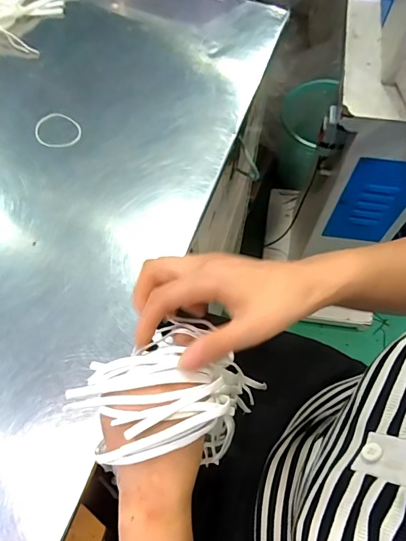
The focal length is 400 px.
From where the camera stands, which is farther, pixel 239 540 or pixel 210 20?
pixel 210 20

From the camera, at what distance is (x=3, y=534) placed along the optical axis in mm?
332

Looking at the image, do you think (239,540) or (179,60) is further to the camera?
(179,60)

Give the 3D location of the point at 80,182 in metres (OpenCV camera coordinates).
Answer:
(-0.152, -0.098, 0.530)

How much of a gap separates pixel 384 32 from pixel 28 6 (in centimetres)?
59.3

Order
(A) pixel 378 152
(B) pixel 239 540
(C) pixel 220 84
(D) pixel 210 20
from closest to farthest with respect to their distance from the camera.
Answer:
(B) pixel 239 540 < (C) pixel 220 84 < (D) pixel 210 20 < (A) pixel 378 152

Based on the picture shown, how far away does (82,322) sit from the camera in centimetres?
43.8

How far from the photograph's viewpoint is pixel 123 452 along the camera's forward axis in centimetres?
26.7

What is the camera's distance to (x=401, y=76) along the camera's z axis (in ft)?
2.48

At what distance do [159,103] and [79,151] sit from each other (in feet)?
0.41

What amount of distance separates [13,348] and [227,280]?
10.61 inches

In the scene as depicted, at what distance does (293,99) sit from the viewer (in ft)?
4.53

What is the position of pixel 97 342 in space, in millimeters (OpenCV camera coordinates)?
(-115, 82, 426)

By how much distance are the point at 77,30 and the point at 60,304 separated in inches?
16.72

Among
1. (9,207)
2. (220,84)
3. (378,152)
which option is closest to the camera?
(9,207)

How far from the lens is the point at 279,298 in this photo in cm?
27.9

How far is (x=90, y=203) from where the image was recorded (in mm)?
512

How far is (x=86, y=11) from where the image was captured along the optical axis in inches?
26.78

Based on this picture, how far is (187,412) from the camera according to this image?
267 millimetres

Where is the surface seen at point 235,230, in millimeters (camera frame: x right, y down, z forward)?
(57, -59, 783)

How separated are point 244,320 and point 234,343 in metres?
0.02

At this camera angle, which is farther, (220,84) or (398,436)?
(220,84)

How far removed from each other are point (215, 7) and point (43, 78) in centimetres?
27.8
